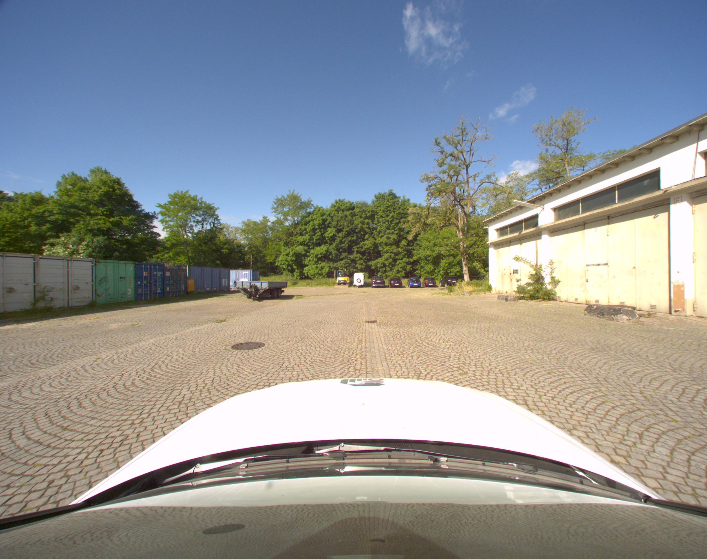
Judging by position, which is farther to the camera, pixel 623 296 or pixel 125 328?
pixel 623 296

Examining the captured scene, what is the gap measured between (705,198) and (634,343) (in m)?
6.08

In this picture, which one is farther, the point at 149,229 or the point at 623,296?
the point at 149,229

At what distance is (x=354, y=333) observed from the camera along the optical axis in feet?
25.1

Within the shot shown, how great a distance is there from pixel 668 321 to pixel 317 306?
13.2 metres

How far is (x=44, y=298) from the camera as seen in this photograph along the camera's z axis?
11.8m

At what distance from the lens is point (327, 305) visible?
15414mm

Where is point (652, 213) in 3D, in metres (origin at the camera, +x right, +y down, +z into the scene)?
(10.05, -2.17, 9.06)

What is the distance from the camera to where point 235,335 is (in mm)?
7301

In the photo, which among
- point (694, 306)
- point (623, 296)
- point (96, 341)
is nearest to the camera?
point (96, 341)

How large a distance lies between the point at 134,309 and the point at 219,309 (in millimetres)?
4581

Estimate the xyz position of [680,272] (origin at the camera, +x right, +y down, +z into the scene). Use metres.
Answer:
(9.93, -0.17, 8.16)

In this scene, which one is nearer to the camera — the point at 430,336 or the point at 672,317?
the point at 430,336

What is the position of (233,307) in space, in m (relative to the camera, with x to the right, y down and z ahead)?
(-7.34, 1.69, 15.51)

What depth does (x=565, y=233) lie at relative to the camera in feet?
42.5

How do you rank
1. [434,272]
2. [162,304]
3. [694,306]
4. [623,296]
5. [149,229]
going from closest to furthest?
[694,306], [623,296], [162,304], [149,229], [434,272]

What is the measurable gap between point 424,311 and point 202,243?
44220 millimetres

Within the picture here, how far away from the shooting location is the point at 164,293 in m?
19.2

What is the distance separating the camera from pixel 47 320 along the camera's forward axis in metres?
10.4

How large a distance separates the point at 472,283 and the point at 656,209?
14.9 metres

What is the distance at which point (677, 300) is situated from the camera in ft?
27.0

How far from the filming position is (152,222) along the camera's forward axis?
36.7 meters

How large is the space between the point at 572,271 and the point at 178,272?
25473 millimetres
